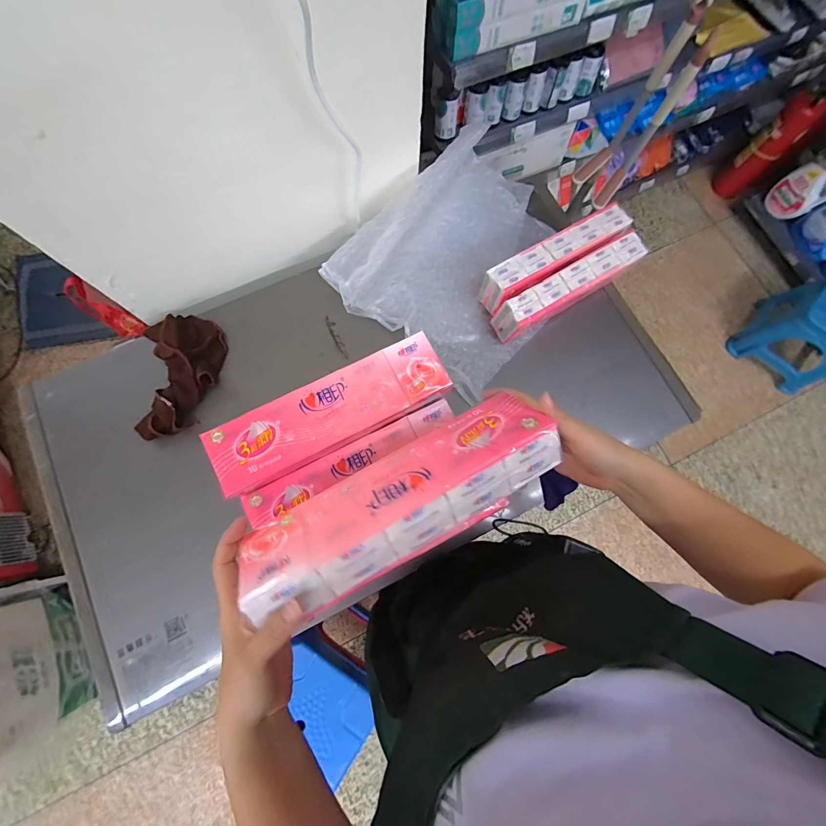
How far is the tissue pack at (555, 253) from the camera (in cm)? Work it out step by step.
Edges: (479, 299), (622, 209)
Physical span ≈ 28.8 cm
Apparent span = sqrt((622 - 479)^2 + (299 - 209)^2) = 169 px
Focal length ≈ 370 px
Distance = focal length * physical span / apparent span = 370 * 28.8 / 169 = 63.1 cm
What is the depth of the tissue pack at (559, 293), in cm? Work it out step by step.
Edges: (492, 330), (644, 243)
Physical span ≈ 28.8 cm
Apparent span = sqrt((644 - 492)^2 + (330 - 243)^2) = 175 px
Distance = focal length * physical span / apparent span = 370 * 28.8 / 175 = 60.9 cm
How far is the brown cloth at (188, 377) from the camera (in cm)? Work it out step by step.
Edges: (179, 314), (166, 436)
Physical span ≈ 19.7 cm
Apparent span = sqrt((179 - 166)^2 + (436 - 314)^2) = 123 px
Distance = focal length * physical span / apparent span = 370 * 19.7 / 123 = 59.3 cm
